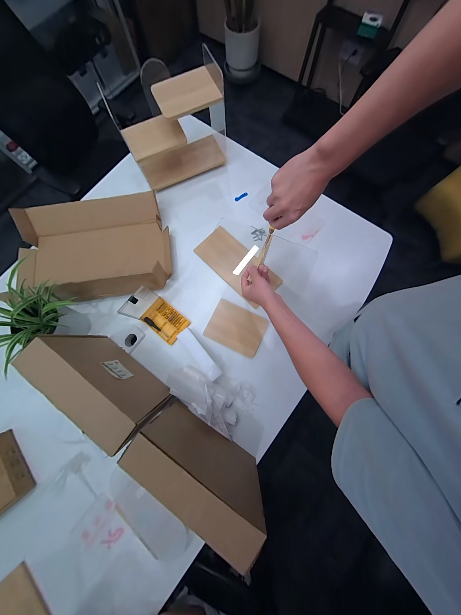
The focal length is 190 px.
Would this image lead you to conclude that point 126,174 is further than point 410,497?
Yes

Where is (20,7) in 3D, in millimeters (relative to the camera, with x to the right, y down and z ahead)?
(-1310, -1875, 1211)

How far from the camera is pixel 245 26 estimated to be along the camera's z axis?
4.826ft

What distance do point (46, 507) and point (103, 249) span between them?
98.3cm

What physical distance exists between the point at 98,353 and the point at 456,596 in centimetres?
69.1

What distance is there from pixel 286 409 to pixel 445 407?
0.542 meters

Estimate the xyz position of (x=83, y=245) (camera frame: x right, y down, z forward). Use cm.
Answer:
(-58.9, -24.8, 77.9)

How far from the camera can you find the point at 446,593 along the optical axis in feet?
0.464

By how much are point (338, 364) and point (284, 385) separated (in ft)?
1.168

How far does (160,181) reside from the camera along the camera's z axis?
32.04 inches

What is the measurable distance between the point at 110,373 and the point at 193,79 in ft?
3.051

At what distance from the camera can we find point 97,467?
0.637m

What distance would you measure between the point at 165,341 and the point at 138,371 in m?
0.130

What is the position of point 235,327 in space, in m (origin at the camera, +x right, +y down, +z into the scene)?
(0.019, 0.073, 0.718)

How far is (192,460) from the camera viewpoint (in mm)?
442

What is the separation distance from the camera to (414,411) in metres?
0.215

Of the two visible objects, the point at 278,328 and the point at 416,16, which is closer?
the point at 278,328

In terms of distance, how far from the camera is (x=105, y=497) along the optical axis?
25.17 inches

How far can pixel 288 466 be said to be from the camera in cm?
135.6

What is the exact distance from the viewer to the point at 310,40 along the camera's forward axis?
142.6 cm

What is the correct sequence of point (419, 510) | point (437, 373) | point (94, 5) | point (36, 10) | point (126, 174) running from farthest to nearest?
1. point (94, 5)
2. point (36, 10)
3. point (126, 174)
4. point (437, 373)
5. point (419, 510)

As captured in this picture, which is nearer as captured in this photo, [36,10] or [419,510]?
[419,510]

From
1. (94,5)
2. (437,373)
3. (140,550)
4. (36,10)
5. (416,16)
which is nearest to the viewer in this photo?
(437,373)
